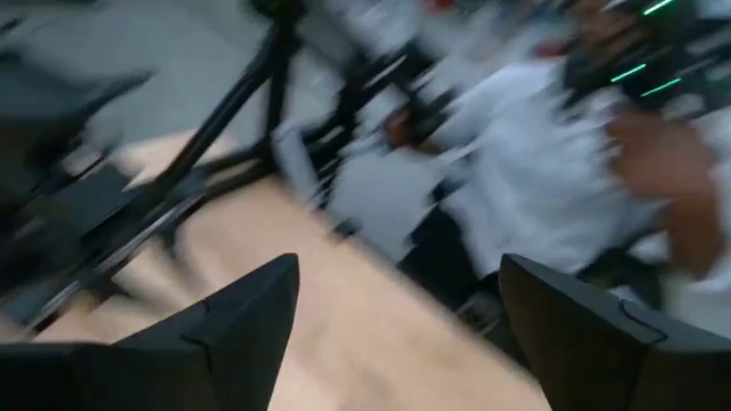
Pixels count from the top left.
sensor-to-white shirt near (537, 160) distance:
93.9 centimetres
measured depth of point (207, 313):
7.0 centimetres
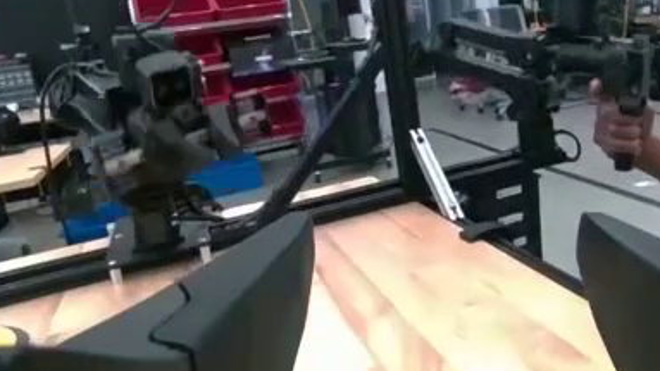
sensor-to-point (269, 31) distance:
523.9 centimetres
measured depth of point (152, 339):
6.5 centimetres
